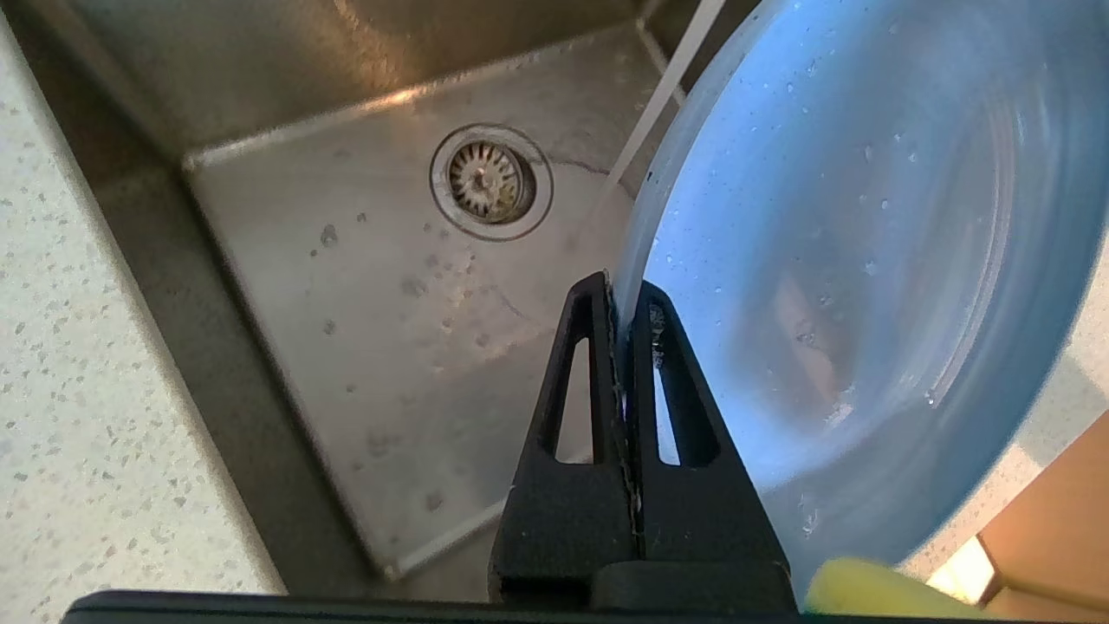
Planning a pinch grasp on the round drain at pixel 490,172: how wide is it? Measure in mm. 121
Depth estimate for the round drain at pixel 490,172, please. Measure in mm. 558
